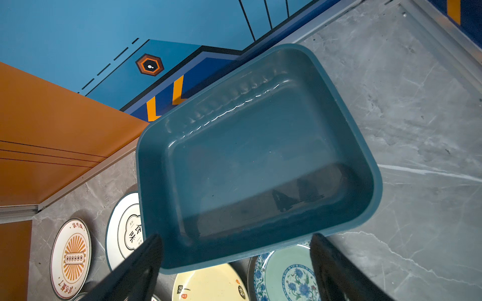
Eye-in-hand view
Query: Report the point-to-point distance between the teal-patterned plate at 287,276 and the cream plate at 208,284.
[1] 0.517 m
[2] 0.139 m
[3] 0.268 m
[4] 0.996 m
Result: 2
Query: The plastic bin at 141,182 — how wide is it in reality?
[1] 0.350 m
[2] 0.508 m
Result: 1
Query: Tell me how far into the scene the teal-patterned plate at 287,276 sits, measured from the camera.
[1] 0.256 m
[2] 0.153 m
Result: 1
